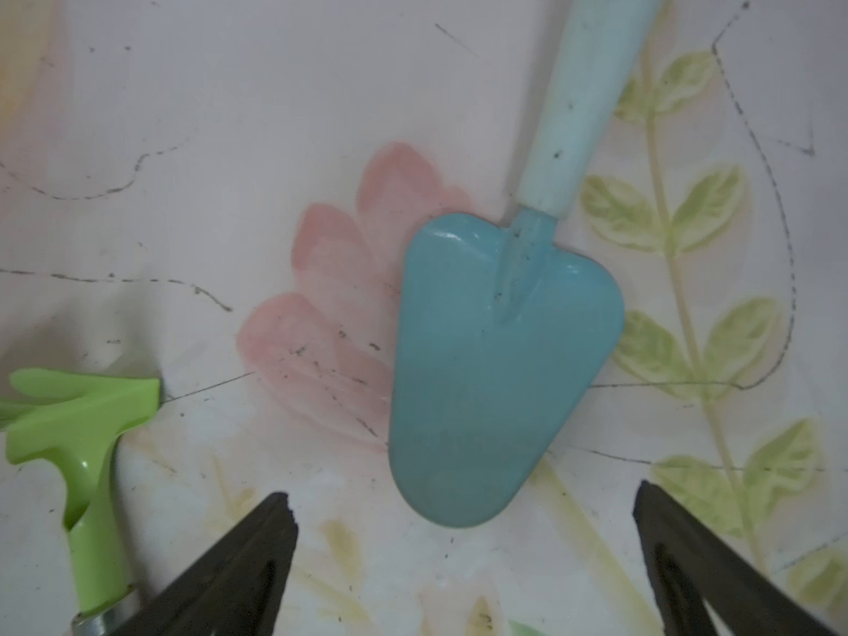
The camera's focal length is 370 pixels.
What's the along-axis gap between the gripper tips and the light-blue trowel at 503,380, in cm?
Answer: 3.6
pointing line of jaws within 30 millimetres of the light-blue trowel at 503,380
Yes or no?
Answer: yes
